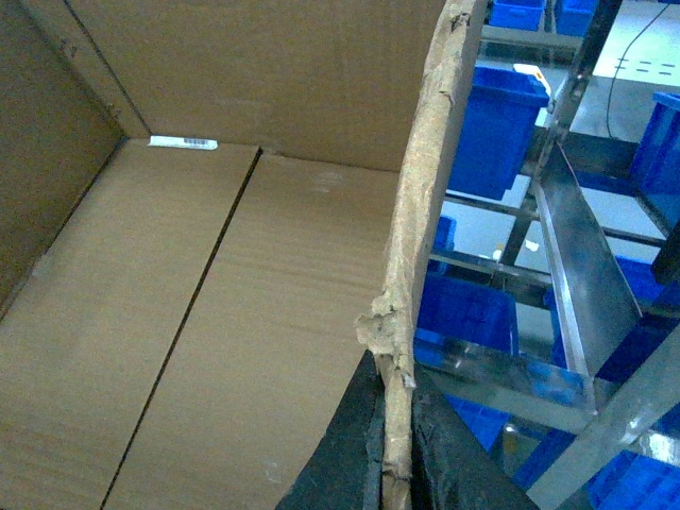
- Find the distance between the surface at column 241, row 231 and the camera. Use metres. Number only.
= 0.330
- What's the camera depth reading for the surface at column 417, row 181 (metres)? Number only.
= 0.091
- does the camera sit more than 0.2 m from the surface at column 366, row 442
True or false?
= False
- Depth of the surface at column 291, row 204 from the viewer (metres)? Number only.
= 0.338
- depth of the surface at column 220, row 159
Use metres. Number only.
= 0.367
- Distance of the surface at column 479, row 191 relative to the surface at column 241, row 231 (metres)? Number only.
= 0.561
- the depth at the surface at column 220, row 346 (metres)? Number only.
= 0.285
